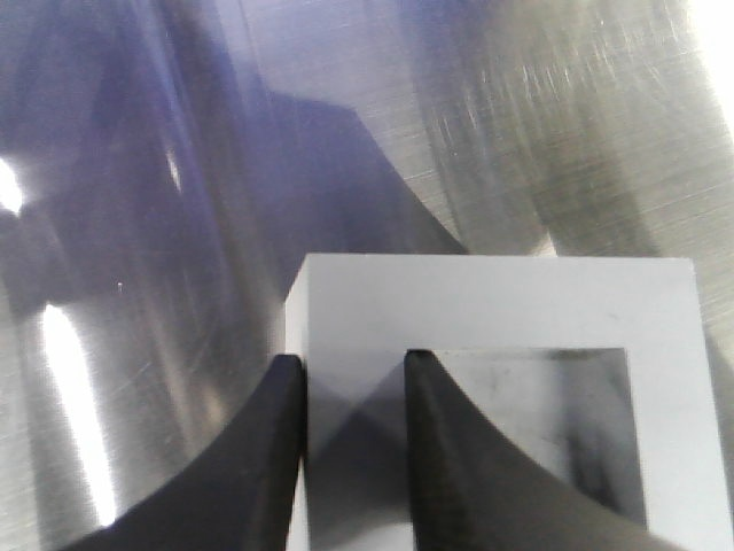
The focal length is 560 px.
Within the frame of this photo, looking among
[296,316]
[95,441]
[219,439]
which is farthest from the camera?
[95,441]

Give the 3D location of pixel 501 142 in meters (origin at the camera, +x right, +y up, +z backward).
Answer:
(0.058, 0.042, -0.225)

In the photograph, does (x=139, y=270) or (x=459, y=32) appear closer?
(x=139, y=270)

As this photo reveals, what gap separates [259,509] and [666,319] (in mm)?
104

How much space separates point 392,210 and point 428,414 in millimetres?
123

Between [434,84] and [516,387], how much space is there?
0.135 metres

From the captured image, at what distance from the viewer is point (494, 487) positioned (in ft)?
0.234

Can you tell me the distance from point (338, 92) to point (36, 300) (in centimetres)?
12.9

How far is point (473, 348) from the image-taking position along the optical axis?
126 mm

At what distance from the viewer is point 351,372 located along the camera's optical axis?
0.396 feet

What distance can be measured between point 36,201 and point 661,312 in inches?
7.49

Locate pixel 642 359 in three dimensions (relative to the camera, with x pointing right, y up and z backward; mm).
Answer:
(64, -24, -127)

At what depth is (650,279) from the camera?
13.2 centimetres

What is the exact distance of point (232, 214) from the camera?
20.2cm

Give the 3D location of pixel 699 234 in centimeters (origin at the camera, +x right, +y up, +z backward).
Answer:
(14.0, 0.6, -23.2)

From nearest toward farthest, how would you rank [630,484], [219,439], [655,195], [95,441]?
[219,439] → [630,484] → [95,441] → [655,195]

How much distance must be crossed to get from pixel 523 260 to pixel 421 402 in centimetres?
4.7

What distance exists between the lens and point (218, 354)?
191 mm

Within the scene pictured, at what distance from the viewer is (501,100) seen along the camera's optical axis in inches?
9.04

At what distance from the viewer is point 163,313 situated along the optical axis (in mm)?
191

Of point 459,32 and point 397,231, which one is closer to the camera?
point 397,231

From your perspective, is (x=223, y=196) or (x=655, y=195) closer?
(x=223, y=196)

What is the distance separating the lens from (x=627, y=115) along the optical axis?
0.776 ft
